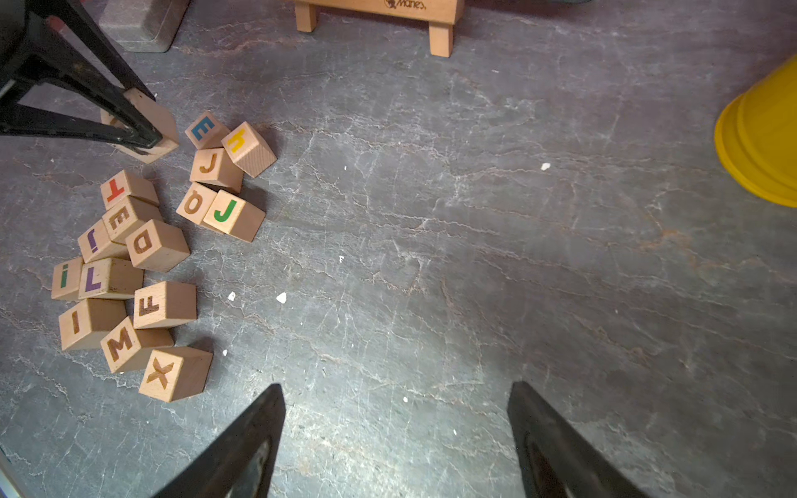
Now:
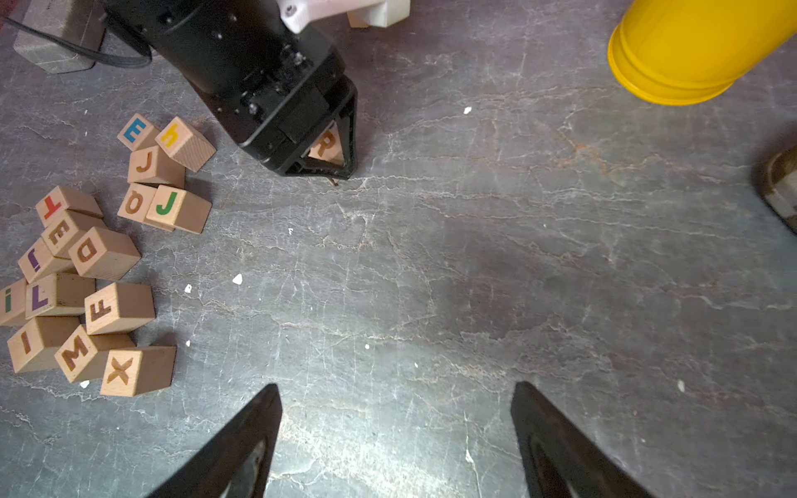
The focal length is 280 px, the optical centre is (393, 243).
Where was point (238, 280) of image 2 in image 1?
[282, 299]
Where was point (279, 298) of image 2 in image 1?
[321, 327]
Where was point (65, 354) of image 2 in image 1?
[110, 343]
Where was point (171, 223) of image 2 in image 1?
[226, 231]
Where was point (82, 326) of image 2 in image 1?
[130, 319]
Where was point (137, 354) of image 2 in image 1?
[178, 360]
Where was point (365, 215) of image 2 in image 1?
[420, 258]
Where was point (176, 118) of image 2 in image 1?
[244, 123]
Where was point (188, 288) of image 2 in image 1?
[232, 295]
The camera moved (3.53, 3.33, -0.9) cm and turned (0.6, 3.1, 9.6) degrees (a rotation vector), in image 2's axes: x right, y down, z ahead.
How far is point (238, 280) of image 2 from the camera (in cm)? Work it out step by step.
In image 1: (282, 299)
Lens distortion: small
With the camera's turn undone = (282, 299) rotated by (-0.6, -3.1, -9.6) degrees = (275, 323)
Parallax in y = 323 - 280 = 43 px
Pixels from centre = 323 - 243 = 80 px
Depth = (focal length * move down - pixels from centre * move ahead) / parallax = (280 * 3.33 - 80 * (-0.9)) / 43 = (932.4 - (-72)) / 43 = 1004.4 / 43 = 23.4 cm
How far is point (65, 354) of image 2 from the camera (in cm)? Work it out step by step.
In image 1: (110, 343)
Lens distortion: small
With the camera's turn undone = (110, 343) rotated by (-0.6, -3.1, -9.6) degrees = (99, 402)
Parallax in y = 402 - 354 = 48 px
Pixels from centre = 402 - 243 = 159 px
Depth = (focal length * move down - pixels from centre * move ahead) / parallax = (280 * 3.33 - 159 * (-0.9)) / 48 = (932.4 - (-143.1)) / 48 = 1075.5 / 48 = 22.4 cm
